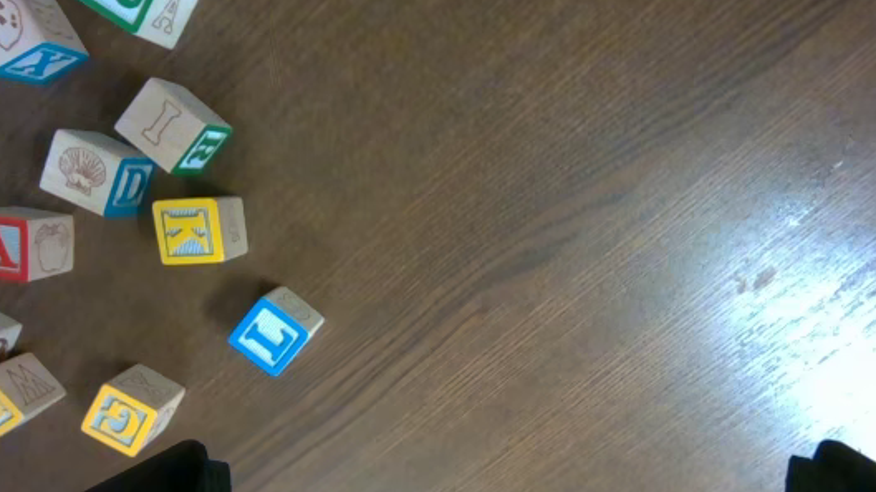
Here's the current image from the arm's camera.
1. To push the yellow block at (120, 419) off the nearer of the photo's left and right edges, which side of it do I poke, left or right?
right
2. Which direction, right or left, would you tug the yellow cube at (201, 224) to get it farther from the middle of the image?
left
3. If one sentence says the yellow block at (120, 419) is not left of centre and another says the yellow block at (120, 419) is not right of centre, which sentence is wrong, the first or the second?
the first
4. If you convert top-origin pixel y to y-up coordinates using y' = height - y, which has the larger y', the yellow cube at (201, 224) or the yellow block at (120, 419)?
the yellow cube
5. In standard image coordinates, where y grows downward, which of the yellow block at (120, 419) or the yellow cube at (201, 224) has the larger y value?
the yellow block
